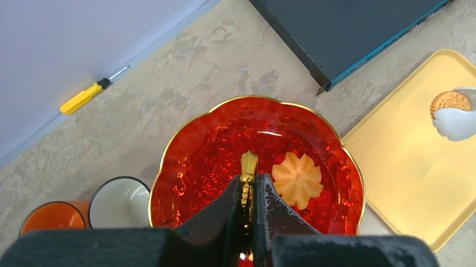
<question>Compute the lateral displacement of the orange mug at [57, 215] from the center of the fingertips.</question>
<answer>Around 29.0 cm left.</answer>
<question>How much approach distance remains between the fingertips and the white mug at [117, 210]?</question>
<answer>I'd say 9.9 cm.</answer>
<question>How far ahead of the fingertips is the orange mug at [57, 215], measured along the gripper's pointing direction?</question>
<answer>Still 8.6 cm.</answer>
<question>How far must the arm move sideways so the gripper is aligned with the white mug at [117, 210]?</question>
<answer>Looks like 21.3 cm left.</answer>
